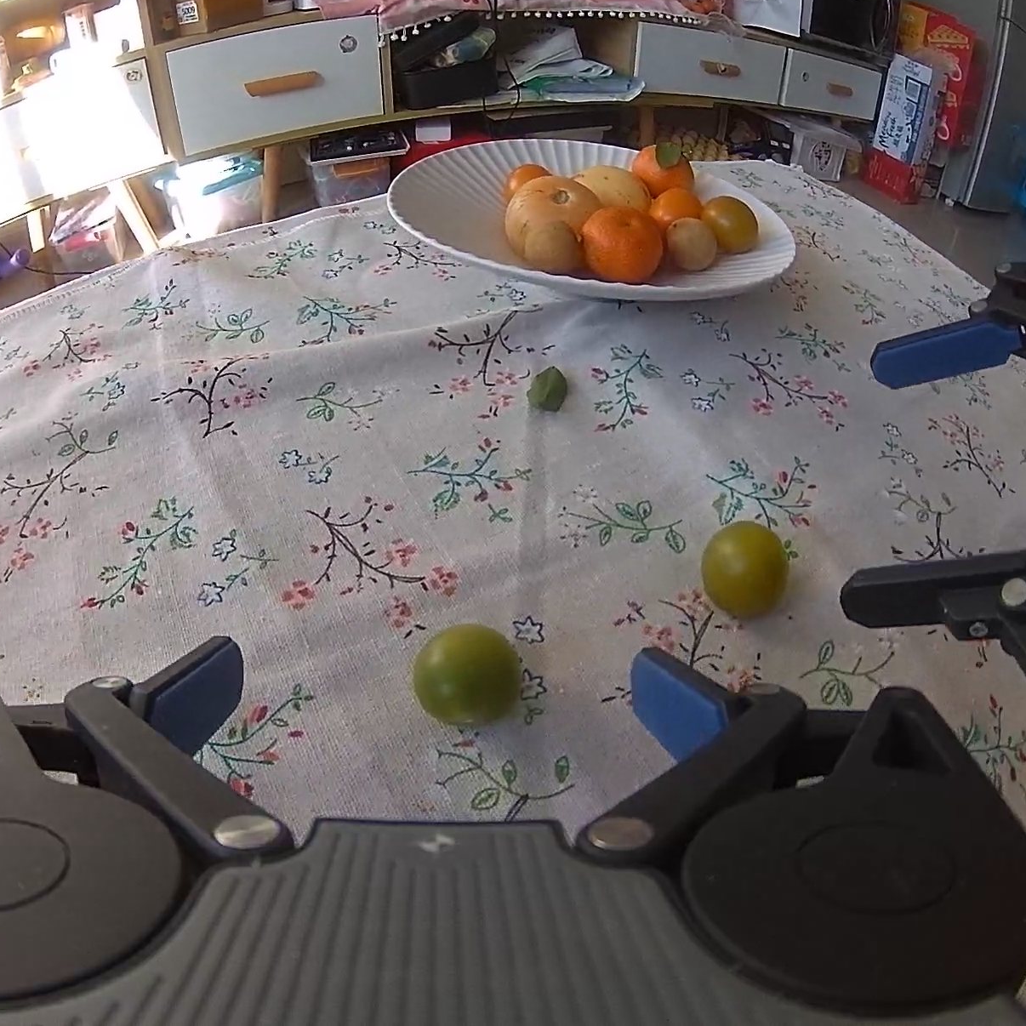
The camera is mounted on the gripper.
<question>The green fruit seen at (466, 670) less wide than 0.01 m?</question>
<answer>no</answer>
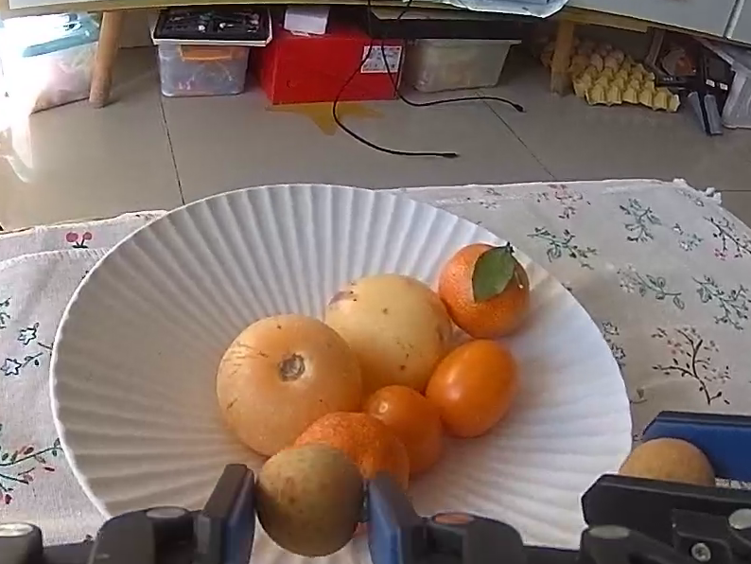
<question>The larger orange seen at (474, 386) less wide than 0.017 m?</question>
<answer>no</answer>
